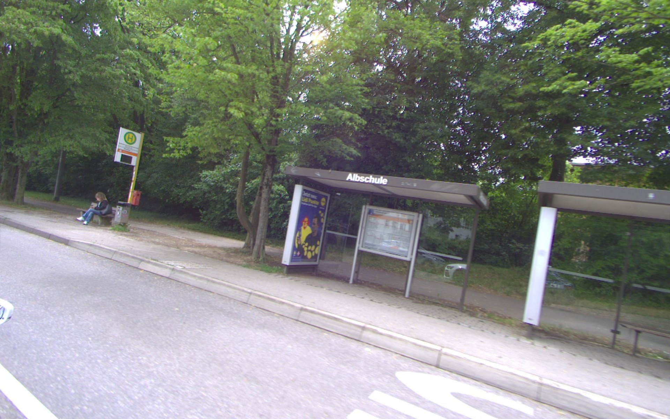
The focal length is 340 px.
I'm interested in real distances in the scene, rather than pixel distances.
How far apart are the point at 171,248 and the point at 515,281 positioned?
36.7 feet

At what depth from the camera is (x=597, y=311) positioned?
960 cm

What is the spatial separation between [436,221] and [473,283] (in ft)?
14.5

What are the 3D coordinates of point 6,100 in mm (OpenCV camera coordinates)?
(-16416, -5679, 17150)

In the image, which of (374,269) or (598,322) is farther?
(374,269)

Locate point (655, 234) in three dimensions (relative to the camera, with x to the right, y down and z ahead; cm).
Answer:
(905, 43, 976)

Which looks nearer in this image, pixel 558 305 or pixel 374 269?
pixel 558 305

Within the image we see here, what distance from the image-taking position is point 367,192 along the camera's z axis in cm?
885

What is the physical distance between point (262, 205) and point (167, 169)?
14328mm

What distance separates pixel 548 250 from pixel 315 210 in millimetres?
5193

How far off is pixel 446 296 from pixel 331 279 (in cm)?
301

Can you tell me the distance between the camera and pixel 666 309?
1008cm

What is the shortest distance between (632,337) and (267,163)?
916 cm

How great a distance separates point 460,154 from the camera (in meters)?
13.2

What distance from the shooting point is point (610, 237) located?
1086cm

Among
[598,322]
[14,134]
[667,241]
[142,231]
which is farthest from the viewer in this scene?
[14,134]

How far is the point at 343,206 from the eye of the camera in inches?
578

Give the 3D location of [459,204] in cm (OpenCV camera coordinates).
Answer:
(275, -31, 768)

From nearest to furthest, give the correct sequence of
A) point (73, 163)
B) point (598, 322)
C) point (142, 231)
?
point (598, 322) → point (142, 231) → point (73, 163)

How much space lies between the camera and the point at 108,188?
1100 inches

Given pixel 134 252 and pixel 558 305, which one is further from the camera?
pixel 558 305

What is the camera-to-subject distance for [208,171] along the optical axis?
65.0 ft

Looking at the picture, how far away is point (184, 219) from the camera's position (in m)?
22.2
